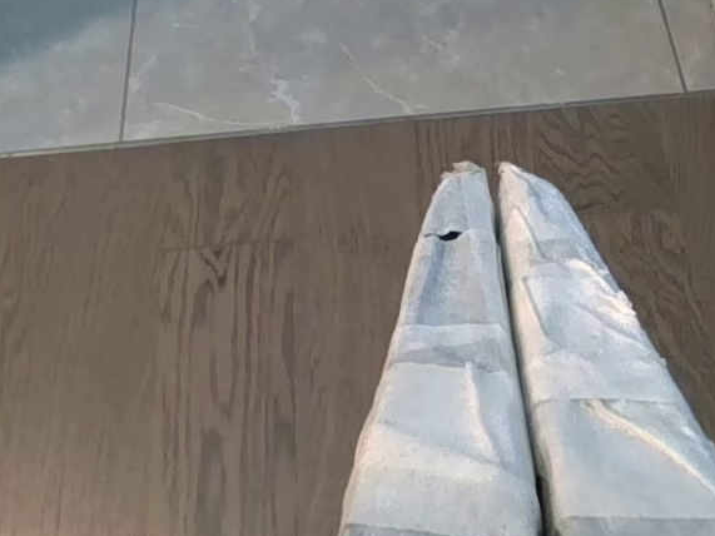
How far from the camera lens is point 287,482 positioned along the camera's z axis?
72.2 cm

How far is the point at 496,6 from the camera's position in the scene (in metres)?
0.920

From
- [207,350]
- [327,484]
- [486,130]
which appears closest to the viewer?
[327,484]

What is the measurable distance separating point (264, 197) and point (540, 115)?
0.993 ft

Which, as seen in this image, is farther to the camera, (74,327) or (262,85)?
(262,85)

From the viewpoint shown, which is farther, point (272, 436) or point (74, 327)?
point (74, 327)

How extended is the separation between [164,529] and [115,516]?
4.5 cm

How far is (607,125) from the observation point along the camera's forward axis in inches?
33.09

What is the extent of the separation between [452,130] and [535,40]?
0.502ft

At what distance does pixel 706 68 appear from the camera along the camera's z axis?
85.9 centimetres

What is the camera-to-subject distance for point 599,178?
2.672 ft

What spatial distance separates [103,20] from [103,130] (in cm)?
15.7

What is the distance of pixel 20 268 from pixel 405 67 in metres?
0.449

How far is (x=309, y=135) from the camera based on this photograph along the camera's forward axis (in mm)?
867

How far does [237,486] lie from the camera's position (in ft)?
2.381

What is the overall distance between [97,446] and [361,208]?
1.083ft

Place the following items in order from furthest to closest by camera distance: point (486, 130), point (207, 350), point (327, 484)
1. point (486, 130)
2. point (207, 350)
3. point (327, 484)

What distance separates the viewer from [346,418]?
739mm

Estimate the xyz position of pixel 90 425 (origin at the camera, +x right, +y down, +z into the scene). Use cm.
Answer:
(-24.0, 14.1, 76.0)

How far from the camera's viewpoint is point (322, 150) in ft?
2.816

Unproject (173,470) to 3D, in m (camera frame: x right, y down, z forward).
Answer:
(-0.161, 0.177, 0.736)

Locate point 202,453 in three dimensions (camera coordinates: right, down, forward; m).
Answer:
(-0.136, 0.164, 0.740)

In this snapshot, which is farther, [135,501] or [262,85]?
[262,85]
